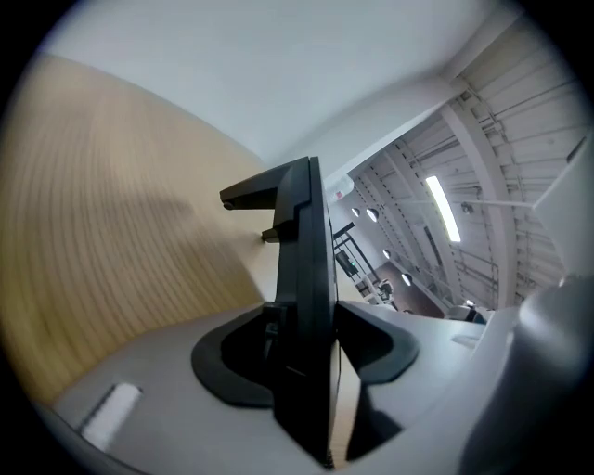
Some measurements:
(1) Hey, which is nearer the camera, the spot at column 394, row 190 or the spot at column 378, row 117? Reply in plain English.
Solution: The spot at column 378, row 117, it seems.
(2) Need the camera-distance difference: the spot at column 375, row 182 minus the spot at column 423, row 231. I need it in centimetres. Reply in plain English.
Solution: Roughly 89 cm farther from the camera.
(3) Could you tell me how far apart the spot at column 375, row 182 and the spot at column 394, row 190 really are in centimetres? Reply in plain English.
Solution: They're about 65 cm apart.
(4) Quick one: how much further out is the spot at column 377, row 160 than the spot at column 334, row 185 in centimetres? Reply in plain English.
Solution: Something like 144 cm.
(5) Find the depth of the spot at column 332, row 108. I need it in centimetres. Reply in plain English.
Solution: I'd say 53 cm.
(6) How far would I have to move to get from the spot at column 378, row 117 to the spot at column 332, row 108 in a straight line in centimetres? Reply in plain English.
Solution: Straight line: 33 cm.
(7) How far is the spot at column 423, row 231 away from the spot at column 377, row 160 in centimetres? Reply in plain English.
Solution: Approximately 191 cm.
